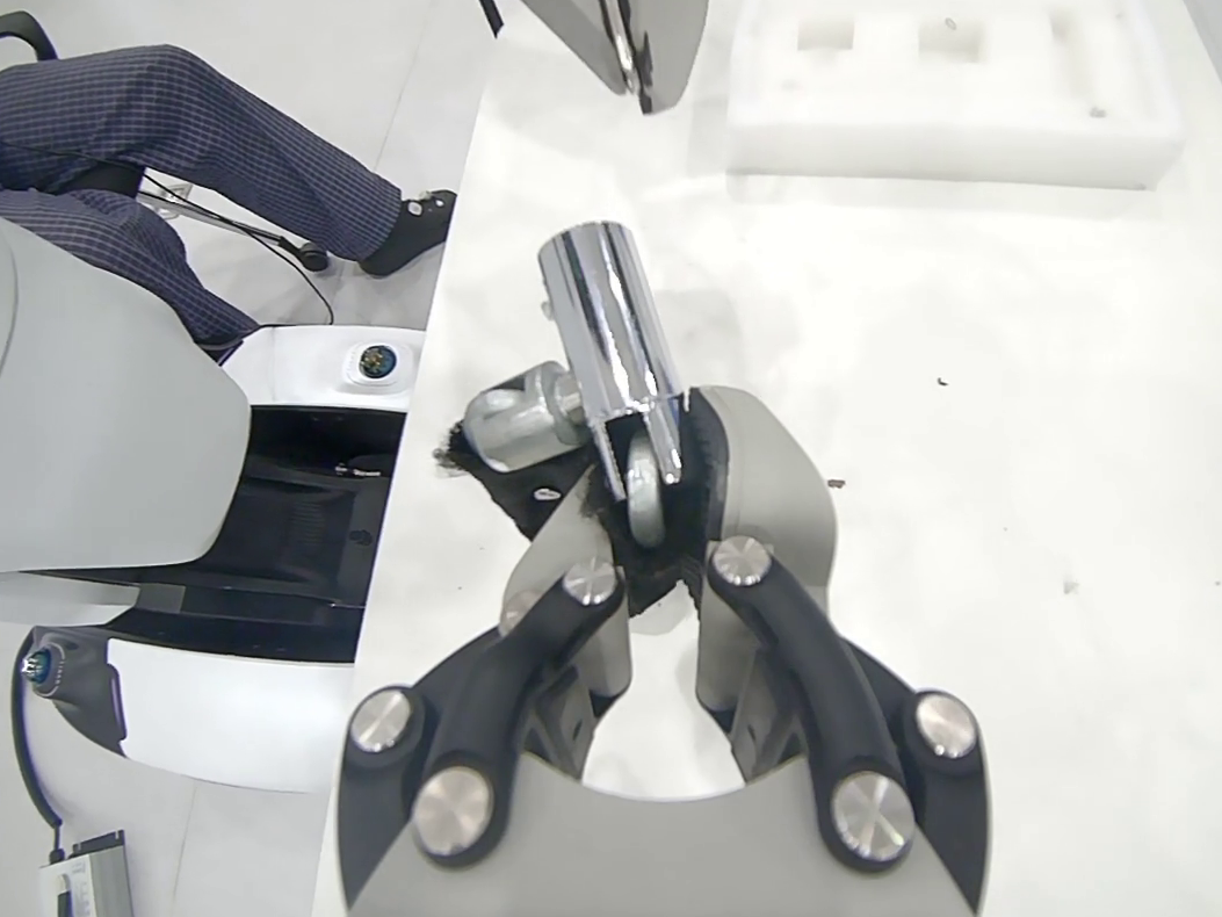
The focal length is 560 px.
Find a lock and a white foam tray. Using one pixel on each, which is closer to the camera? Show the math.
Lock: at (605, 320), depth ~ 10.1 cm
White foam tray: at (949, 63), depth ~ 37.8 cm
Compare the depths: 10.1 < 37.8
Closer: lock
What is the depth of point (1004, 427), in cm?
32.5
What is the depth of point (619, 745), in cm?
30.0
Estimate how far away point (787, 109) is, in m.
0.373
